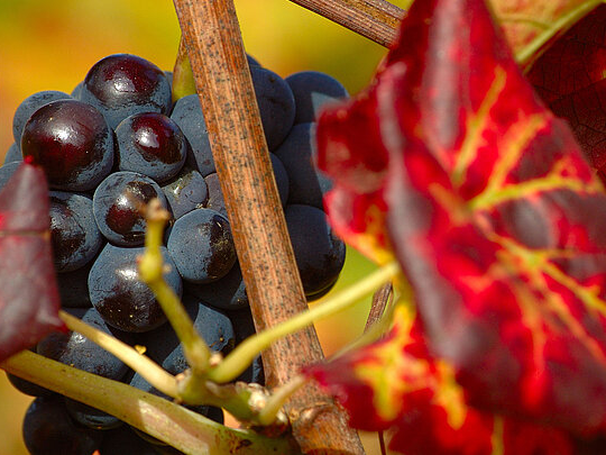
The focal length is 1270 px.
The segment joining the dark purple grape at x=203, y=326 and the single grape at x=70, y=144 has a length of 36 millimetres.
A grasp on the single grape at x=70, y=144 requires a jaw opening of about 15 millimetres.
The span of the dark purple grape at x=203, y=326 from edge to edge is 15 millimetres.
